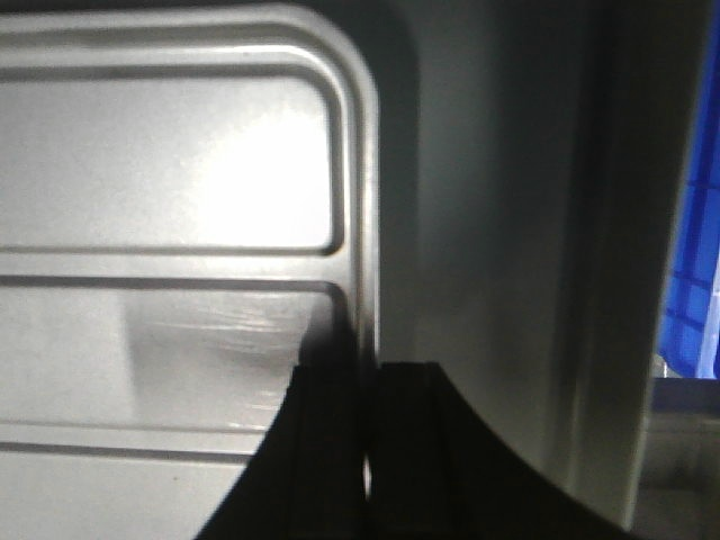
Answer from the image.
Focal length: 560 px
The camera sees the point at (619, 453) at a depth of 5 inches.
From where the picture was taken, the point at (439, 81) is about 5 inches away.
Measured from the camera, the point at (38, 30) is 4 inches away.
